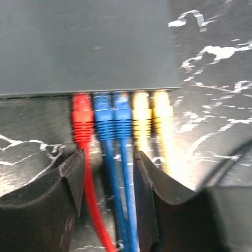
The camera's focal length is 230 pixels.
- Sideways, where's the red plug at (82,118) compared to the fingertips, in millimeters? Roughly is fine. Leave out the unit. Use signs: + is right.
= -19
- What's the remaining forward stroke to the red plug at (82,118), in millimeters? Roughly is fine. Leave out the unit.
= 25
